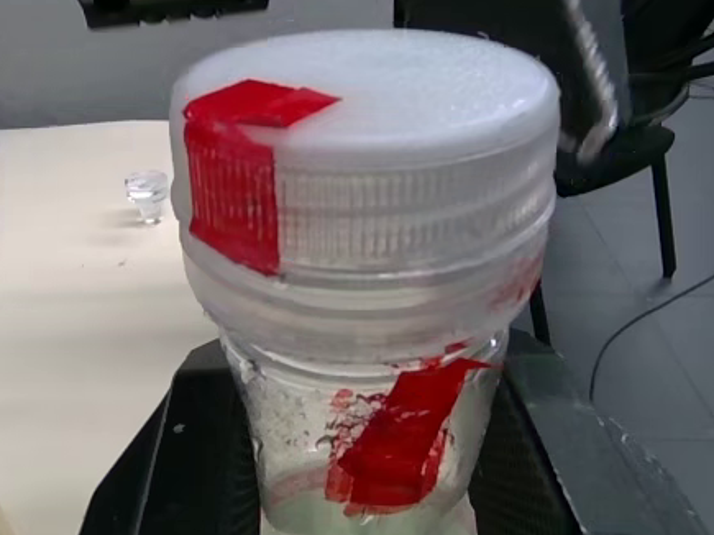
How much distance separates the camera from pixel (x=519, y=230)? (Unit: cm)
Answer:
5.9 cm
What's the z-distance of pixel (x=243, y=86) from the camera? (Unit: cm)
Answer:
6.1 cm
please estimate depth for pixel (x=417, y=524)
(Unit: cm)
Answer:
7.6 cm
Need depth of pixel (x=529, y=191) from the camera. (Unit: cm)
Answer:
5.8 cm
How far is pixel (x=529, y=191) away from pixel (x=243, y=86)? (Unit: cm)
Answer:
2.8 cm
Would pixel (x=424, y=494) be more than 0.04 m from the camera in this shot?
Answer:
yes
